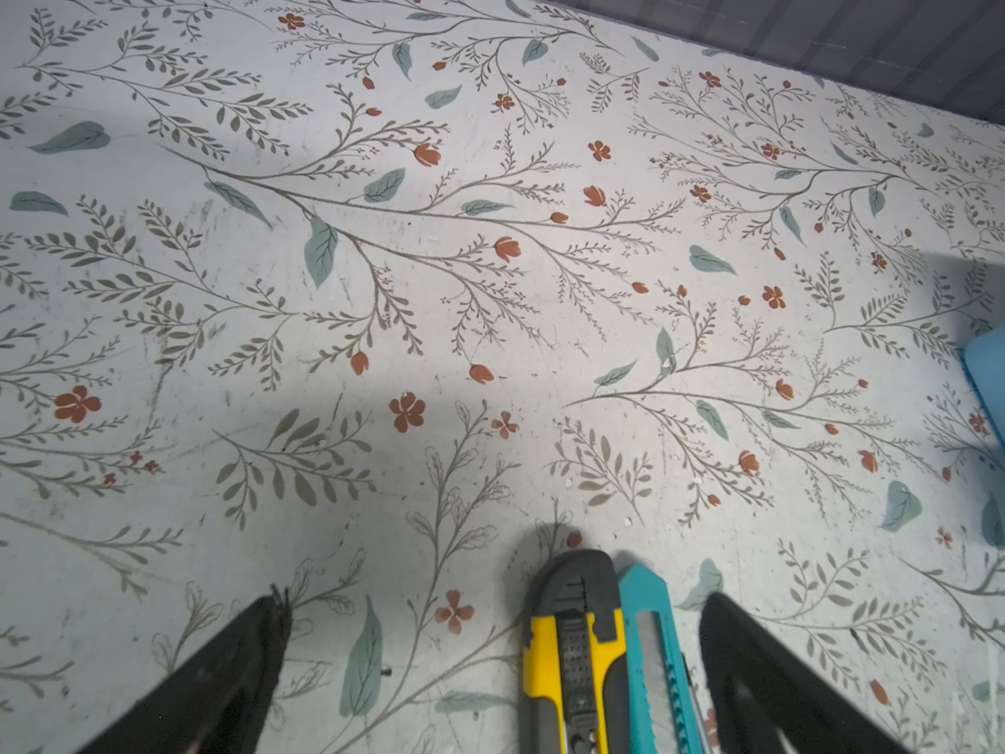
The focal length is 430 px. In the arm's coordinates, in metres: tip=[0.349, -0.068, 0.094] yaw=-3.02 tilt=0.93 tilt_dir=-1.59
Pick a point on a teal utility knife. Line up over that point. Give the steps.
Teal utility knife: pixel (654, 689)
Spot straight below the gripper: (449, 611)
Gap right in the picture: about 0.085 m
Gap up in the picture: about -0.028 m
Picture right, in the arm's axes = (cos(yaw), sin(yaw)) = (cos(-3.02), sin(-3.02)) = (-0.993, -0.121)
Picture up, in the arm's axes = (-sin(yaw), cos(yaw)) = (0.121, -0.993)
Move = gap right * picture right + gap up * picture up = 0.085 * (-0.993, -0.121) + (-0.028) * (0.121, -0.993) = (-0.088, 0.018) m
New position = tip + move = (0.349, -0.068) + (-0.088, 0.018) = (0.261, -0.050) m
Distance to move = sqrt((-0.088)^2 + 0.018^2) = 0.090 m
Lined up before the move (within 0.02 m)? 0.090 >= 0.02, so no
